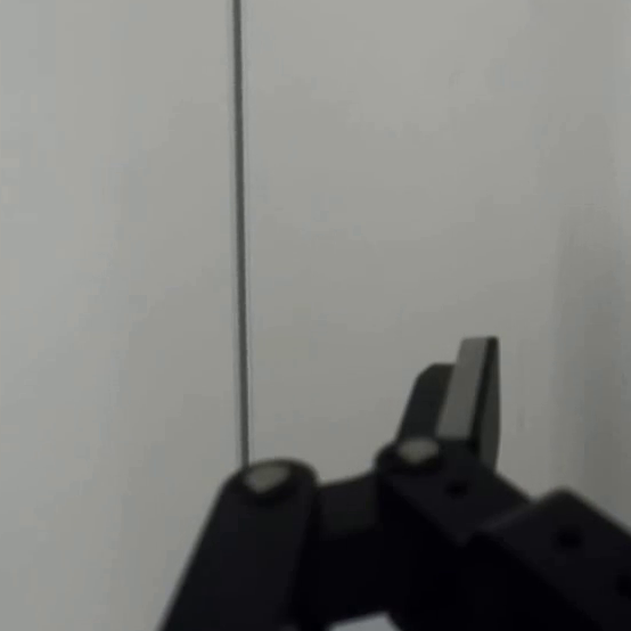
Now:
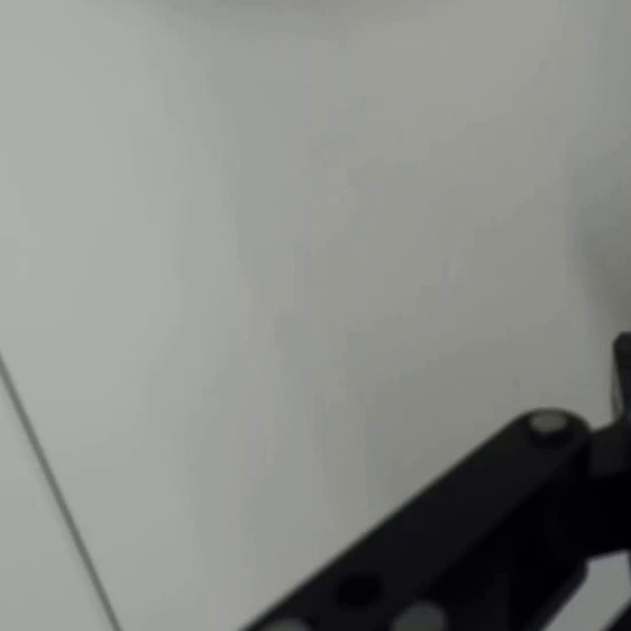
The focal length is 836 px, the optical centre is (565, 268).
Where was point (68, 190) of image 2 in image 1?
out of view
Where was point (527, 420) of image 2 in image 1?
on the gripper
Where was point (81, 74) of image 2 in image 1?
out of view
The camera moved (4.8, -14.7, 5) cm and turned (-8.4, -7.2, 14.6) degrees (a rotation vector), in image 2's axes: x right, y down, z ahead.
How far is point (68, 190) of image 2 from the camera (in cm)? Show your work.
Same point in image 1: out of view, so can't triangulate
Depth ≈ 19.7 cm
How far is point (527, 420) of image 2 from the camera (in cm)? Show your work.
Same point in image 1: it moves with the camera, so can't triangulate
Depth ≈ 12.3 cm
